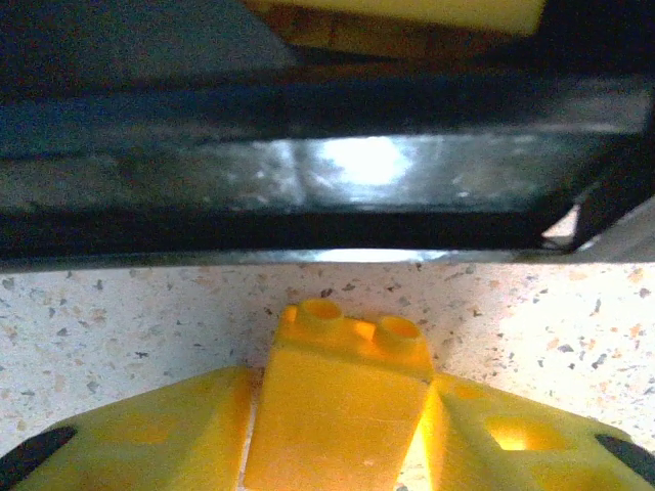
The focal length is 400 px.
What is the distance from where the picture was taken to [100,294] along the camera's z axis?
3.54 inches

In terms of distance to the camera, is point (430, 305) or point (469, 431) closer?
point (469, 431)

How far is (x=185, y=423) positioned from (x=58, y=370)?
0.173 ft

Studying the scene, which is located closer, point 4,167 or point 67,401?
point 4,167

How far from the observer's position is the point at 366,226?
0.144ft

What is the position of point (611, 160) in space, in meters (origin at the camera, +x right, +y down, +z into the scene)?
(0.025, -0.007, 0.034)

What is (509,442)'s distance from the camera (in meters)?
0.07

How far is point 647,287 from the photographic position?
0.08 meters

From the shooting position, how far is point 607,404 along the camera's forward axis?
9.0cm

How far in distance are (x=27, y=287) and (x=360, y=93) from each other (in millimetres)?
95

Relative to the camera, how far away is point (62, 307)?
92mm

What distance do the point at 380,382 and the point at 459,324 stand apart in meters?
0.02

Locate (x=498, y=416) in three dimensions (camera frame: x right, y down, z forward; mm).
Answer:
(30, 30, 69)

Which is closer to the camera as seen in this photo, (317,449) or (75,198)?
(75,198)

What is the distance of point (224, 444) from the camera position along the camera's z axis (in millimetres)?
71

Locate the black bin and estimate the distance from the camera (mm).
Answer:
(307, 174), 37 mm

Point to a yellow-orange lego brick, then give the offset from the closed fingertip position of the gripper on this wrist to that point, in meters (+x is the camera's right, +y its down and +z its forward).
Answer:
(348, 389), offset (0.003, -0.007, -0.019)

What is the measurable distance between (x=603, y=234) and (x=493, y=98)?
19mm

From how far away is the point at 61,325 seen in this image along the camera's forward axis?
0.09m
